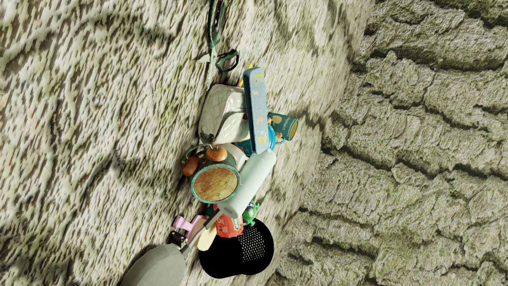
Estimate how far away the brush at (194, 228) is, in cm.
97.4
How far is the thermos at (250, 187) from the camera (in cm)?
93.0
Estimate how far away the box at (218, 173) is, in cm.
96.7
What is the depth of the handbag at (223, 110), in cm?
88.2
